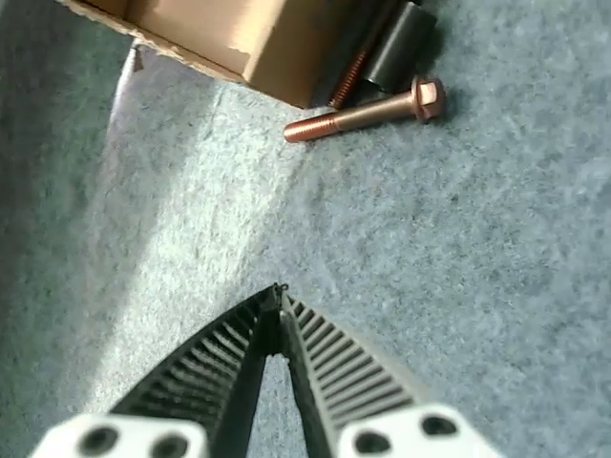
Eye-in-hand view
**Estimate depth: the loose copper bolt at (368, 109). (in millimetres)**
Around 186 mm.

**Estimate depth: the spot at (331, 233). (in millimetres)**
Around 207 mm.

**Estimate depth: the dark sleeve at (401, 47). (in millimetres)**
Around 176 mm.

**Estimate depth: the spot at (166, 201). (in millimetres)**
Around 257 mm.

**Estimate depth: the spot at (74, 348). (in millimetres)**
Around 303 mm.

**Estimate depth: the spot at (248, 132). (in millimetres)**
Around 228 mm.

